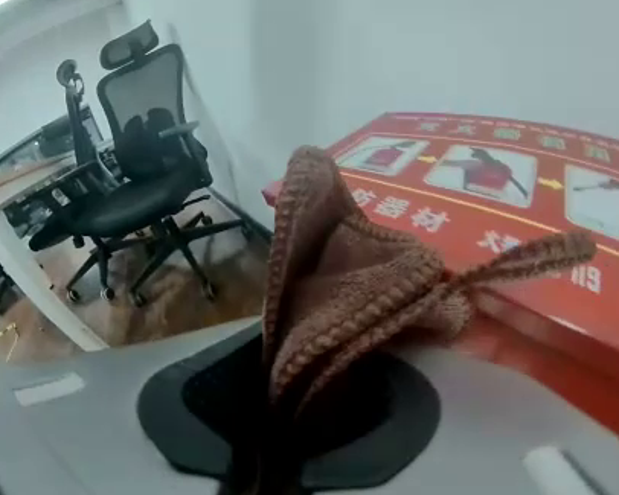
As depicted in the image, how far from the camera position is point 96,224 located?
59.3 cm

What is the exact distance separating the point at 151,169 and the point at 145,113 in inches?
10.22

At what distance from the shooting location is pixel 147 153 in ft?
2.710

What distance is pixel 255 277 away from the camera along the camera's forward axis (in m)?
0.844

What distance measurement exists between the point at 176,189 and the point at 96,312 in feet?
2.427

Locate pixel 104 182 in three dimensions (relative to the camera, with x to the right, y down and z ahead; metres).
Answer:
(-0.933, -0.270, 0.799)

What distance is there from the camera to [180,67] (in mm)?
708

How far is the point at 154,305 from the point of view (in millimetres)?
811

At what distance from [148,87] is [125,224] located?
0.660 meters

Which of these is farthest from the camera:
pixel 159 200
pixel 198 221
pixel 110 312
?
pixel 198 221

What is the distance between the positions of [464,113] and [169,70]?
1.101 meters

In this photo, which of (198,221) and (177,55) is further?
(198,221)

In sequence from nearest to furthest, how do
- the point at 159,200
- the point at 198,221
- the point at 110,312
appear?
the point at 159,200, the point at 110,312, the point at 198,221

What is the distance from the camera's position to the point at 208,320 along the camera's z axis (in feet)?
2.407

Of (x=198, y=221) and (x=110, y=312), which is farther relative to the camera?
(x=198, y=221)

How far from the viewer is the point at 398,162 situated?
0.571 ft

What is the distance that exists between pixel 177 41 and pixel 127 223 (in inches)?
30.21

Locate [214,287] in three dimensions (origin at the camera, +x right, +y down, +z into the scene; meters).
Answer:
(-0.347, 0.151, 0.811)

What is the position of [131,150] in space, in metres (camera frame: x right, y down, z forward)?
(-0.797, -0.416, 0.806)

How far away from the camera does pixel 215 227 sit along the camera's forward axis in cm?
98.5

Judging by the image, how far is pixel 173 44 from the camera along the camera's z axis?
0.662m

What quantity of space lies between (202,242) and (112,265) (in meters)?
0.599
